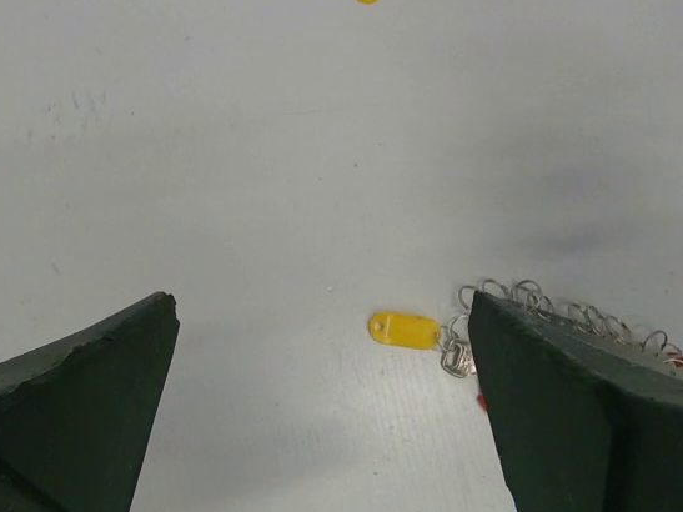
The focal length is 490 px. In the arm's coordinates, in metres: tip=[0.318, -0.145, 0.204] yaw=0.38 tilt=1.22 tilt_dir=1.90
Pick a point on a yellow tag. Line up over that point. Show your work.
Yellow tag: at (391, 329)
Spot straight below the gripper: (288, 361)
Error right in the image ≈ 0.069 m
Error up in the image ≈ 0.023 m
Image right, in the arm's axes = (cos(yaw), sin(yaw)) = (cos(0.38), sin(0.38)) = (0.929, 0.371)
Image up, in the arm's axes = (-sin(yaw), cos(yaw)) = (-0.371, 0.929)
Move = error right × image right + error up × image up = 0.069 × (0.929, 0.371) + 0.023 × (-0.371, 0.929) = (0.056, 0.047) m
Goal = tip + move = (0.318, -0.145) + (0.056, 0.047) = (0.374, -0.098) m
Length of the move = √(0.056² + 0.047²) = 0.073 m
Already lined up (within 0.02 m)? 0.073 ≥ 0.02, so no
